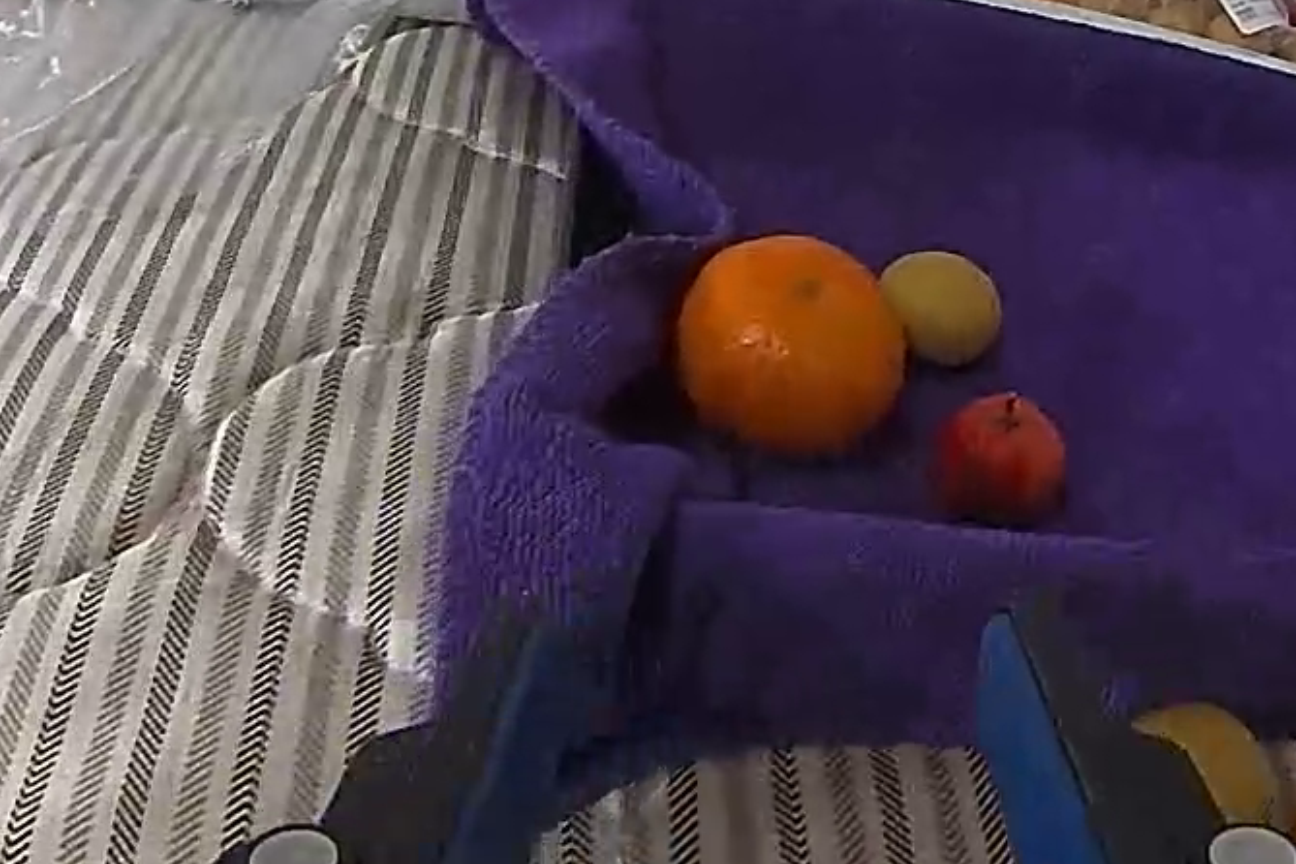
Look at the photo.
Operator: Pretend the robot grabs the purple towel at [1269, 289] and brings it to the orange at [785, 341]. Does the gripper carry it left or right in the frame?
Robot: left
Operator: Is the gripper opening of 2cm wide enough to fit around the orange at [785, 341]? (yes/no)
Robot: no
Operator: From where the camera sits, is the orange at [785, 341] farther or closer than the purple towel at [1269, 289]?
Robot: closer
